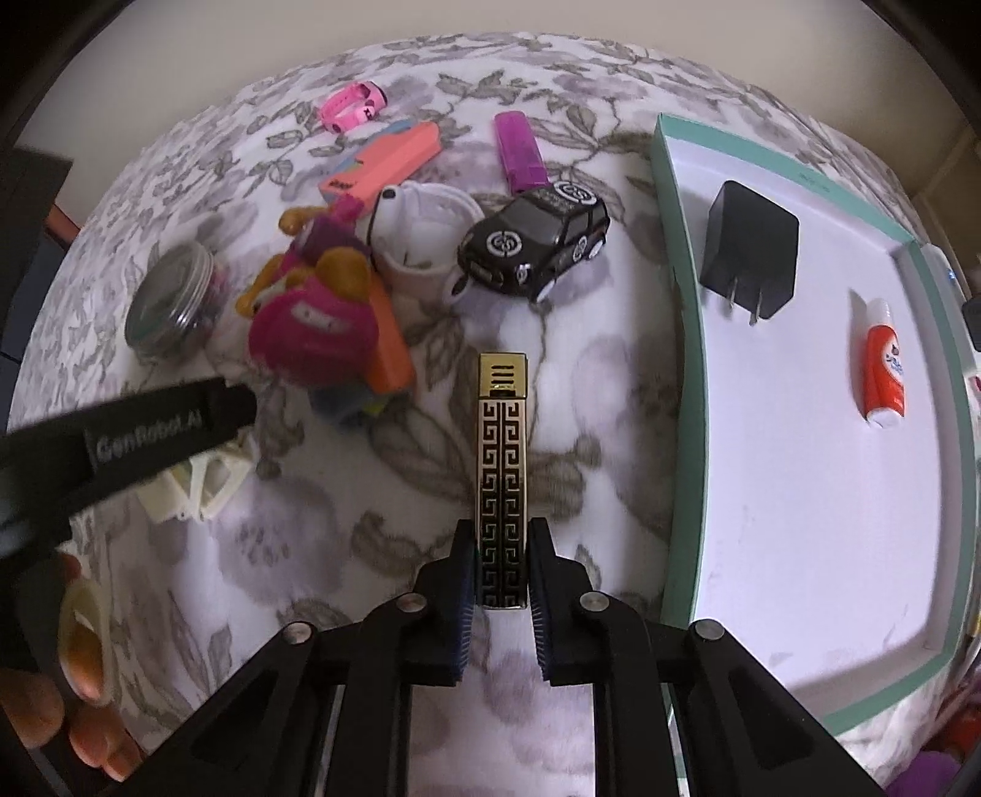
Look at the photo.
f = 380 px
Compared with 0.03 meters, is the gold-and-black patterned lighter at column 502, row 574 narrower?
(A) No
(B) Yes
(B) Yes
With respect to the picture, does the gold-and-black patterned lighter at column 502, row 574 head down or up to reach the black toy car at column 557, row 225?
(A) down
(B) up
(B) up
